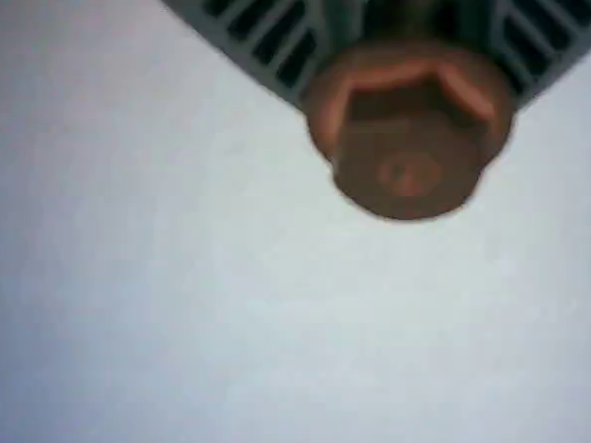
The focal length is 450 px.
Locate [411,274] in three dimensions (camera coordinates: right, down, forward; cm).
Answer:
(7.1, 3.2, 28.0)

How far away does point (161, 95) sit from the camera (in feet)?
0.860

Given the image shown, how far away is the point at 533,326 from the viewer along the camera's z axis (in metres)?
0.287

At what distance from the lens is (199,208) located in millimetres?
266

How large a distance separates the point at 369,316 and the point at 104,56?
0.219m

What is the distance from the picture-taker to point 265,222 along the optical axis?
27.0cm

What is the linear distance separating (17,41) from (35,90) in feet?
0.097

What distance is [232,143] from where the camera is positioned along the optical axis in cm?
26.8

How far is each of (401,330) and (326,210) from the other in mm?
87

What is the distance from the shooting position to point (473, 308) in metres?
0.283

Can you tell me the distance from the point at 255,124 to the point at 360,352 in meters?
0.152

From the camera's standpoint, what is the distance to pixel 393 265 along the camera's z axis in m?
0.279

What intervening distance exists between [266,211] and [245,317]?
0.065 m

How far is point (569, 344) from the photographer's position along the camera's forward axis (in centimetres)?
28.9

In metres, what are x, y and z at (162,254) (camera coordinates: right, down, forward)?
(-0.079, 0.019, 0.264)

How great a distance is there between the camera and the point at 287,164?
0.890 ft

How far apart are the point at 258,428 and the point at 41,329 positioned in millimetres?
140

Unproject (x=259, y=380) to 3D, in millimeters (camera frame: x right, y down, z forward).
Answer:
(-22, 96, 272)
